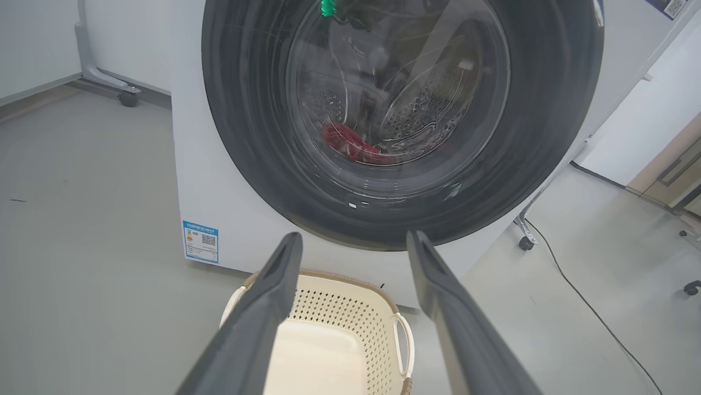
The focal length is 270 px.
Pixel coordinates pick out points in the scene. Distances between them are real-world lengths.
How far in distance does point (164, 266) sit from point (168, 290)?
2.18 inches

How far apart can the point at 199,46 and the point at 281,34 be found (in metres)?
0.10

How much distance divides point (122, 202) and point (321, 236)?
1.663ft

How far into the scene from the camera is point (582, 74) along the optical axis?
273mm

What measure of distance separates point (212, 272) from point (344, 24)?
50.7cm

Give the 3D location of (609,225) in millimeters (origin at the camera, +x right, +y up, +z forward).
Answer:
(1594, -188, 1581)

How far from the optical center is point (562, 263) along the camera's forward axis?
105.8 centimetres

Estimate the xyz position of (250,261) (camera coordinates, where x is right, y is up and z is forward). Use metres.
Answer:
(-0.192, -0.132, 0.519)

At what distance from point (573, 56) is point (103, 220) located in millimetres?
827

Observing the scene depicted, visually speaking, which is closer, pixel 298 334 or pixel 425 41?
pixel 425 41

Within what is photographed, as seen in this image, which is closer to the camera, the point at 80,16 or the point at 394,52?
the point at 394,52

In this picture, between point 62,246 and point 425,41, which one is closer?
point 425,41

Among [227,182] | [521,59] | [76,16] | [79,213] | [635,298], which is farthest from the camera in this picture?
[635,298]

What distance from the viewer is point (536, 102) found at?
308mm

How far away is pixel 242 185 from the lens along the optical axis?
41.0 centimetres

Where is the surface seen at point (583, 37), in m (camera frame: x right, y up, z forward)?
(0.235, 0.158, 0.254)

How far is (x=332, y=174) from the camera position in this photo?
1.366ft

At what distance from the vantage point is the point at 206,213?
0.45 meters

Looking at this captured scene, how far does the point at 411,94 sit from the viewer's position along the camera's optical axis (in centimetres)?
38.7

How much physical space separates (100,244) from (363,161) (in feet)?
1.75

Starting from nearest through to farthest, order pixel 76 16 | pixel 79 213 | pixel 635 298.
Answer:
pixel 79 213
pixel 76 16
pixel 635 298

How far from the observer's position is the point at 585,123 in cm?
33.8

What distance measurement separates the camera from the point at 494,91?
33.9 cm
